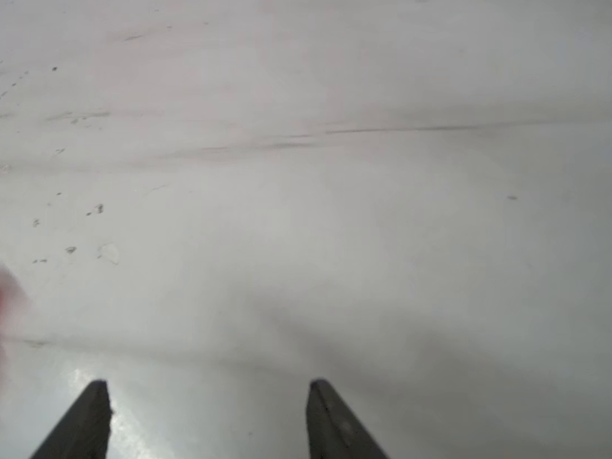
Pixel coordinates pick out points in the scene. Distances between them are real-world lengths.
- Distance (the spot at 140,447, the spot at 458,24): 22 centimetres
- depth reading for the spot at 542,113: 17 centimetres
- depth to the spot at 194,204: 17 centimetres
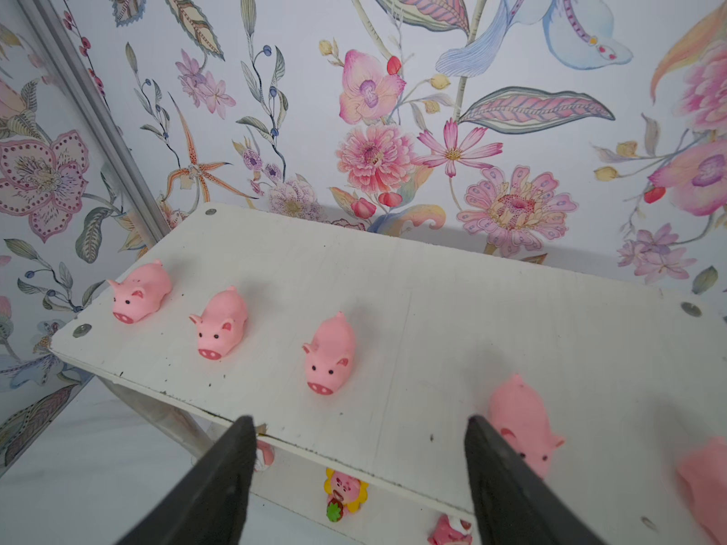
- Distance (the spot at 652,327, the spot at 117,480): 70 centimetres
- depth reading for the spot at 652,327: 24 centimetres
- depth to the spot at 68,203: 53 centimetres
